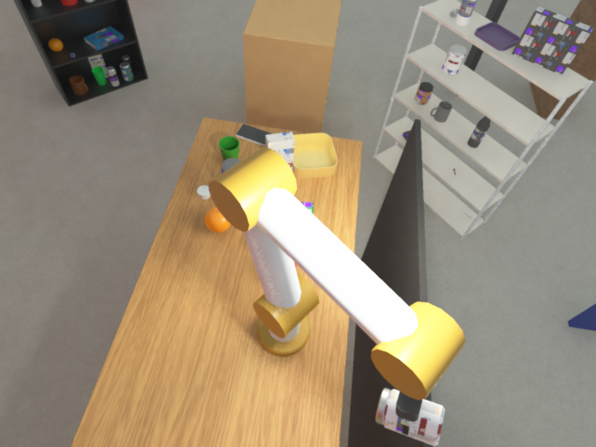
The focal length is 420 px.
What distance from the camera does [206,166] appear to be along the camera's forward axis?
1493 millimetres

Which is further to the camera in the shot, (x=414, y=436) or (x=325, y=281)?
(x=414, y=436)

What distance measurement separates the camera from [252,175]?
72.0 centimetres

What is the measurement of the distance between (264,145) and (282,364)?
806 mm

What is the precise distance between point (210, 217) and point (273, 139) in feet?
1.053

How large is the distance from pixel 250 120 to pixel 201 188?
1.285 m

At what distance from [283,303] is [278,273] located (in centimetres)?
10.3

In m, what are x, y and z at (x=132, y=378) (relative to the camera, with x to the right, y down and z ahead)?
(-0.422, 0.395, 1.073)

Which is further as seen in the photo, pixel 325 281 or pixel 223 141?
pixel 223 141

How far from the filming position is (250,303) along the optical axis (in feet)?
3.969

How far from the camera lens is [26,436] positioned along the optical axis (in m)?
1.781

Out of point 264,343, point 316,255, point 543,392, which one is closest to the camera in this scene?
point 316,255

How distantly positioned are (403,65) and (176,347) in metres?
1.856

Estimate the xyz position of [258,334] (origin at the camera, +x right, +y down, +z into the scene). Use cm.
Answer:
(-10.5, 29.7, 112.7)

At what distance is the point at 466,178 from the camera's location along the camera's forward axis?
2433 millimetres

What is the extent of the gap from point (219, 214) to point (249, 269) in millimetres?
194

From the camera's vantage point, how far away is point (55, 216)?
2.412 metres

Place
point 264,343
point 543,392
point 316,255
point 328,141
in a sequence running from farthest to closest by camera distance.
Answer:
point 543,392, point 328,141, point 264,343, point 316,255

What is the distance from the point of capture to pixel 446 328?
688 millimetres

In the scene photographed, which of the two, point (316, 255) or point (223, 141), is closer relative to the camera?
point (316, 255)

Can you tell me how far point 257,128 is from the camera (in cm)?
160.8

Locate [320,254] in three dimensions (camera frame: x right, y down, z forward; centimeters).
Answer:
(3.8, 5.2, 70.9)

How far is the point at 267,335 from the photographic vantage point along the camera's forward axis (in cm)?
112.4
